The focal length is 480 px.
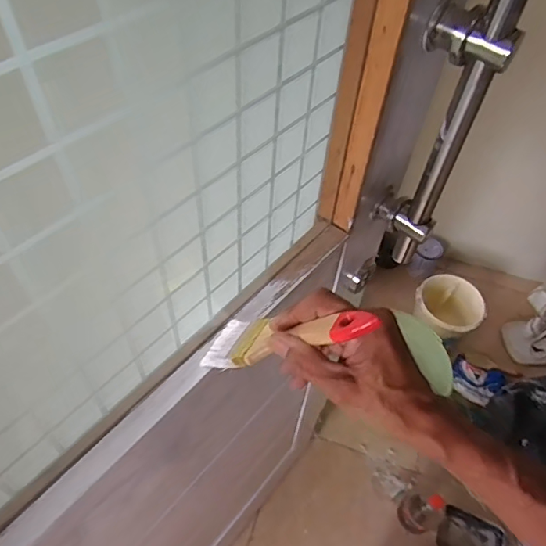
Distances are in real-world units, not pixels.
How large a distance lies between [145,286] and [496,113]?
1.70 metres

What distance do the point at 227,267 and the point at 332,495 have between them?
44.04 inches

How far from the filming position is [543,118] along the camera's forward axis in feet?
4.91

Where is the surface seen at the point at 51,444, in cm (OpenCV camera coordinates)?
(-14.9, 11.5, 31.9)

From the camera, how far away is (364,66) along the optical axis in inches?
14.65

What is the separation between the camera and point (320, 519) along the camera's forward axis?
1.27 metres

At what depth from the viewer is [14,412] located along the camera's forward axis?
267 mm

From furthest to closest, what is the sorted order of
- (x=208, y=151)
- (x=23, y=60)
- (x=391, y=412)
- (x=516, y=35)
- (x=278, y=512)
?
(x=278, y=512), (x=516, y=35), (x=391, y=412), (x=208, y=151), (x=23, y=60)

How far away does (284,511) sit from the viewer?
1269mm

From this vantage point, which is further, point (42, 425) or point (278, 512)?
point (278, 512)

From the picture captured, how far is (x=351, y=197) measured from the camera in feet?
1.55

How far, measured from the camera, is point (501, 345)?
64.89 inches

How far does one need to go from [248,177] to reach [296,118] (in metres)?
0.06

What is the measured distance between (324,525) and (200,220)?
120.6cm

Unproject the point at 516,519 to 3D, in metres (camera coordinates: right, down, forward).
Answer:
(0.166, 0.167, 0.323)

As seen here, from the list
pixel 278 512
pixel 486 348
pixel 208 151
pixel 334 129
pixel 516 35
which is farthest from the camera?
pixel 486 348

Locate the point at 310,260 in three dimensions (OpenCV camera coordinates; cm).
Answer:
(3.8, -1.3, 48.3)

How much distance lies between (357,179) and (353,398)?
0.22 metres

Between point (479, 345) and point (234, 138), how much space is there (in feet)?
5.33

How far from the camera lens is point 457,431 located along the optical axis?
0.32m

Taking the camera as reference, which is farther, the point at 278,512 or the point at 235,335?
the point at 278,512

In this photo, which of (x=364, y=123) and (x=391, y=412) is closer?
(x=391, y=412)

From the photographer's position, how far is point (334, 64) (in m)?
0.34
